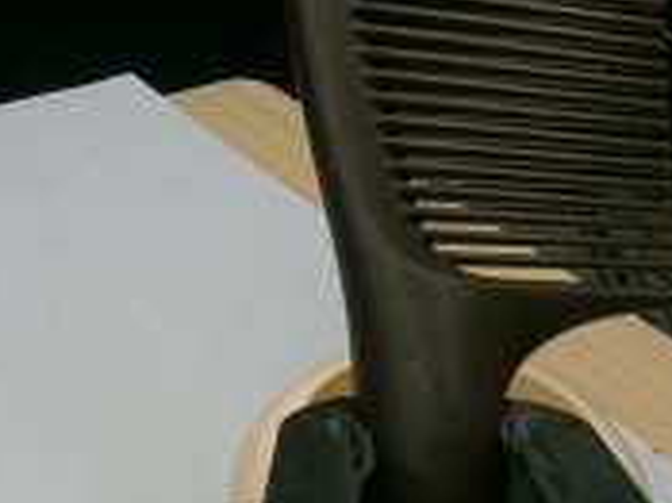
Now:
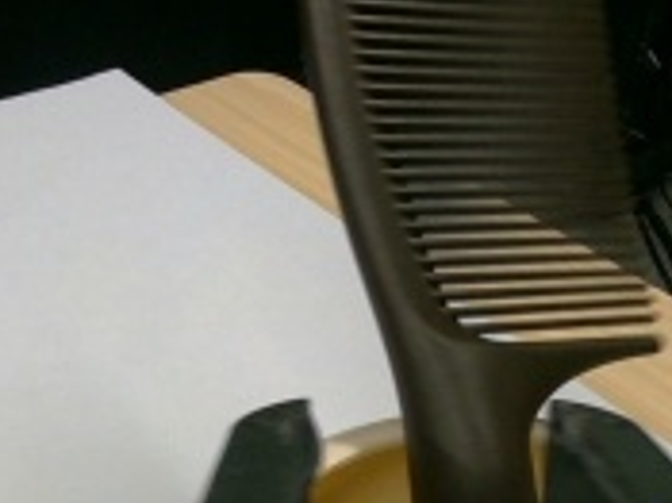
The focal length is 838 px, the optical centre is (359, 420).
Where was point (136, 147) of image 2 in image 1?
[152, 144]
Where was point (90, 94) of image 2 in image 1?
[105, 94]
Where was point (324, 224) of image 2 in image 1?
[311, 216]
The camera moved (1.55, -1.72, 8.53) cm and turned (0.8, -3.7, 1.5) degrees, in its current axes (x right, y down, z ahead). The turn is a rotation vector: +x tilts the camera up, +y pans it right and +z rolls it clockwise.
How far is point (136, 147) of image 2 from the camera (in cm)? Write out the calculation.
In image 1: (152, 144)
Lens distortion: small
Without the rotation = (152, 144) rotated by (-0.8, 3.7, -1.5) degrees = (203, 165)
Disparity in x = 203 - 136 = 67 px
Pixels from centre = 203 - 359 = -156 px
Depth = (focal length × move right - pixels from centre × move ahead) / disparity = (838 × 1.55 - (-156) × 8.53) / 67 = (1298.9 - (-1330.68)) / 67 = 2629.58 / 67 = 39.2 cm
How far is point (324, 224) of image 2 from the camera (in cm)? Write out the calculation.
In image 1: (311, 216)
Lens distortion: small
Without the rotation = (311, 216) rotated by (-0.8, 3.7, -1.5) degrees = (360, 229)
Disparity in x = 360 - 324 = 36 px
Pixels from centre = 360 - 359 = 1 px
Depth = (focal length × move right - pixels from centre × move ahead) / disparity = (838 × 1.55 - 1 × 8.53) / 36 = (1298.9 - 8.53) / 36 = 1290.37 / 36 = 35.8 cm
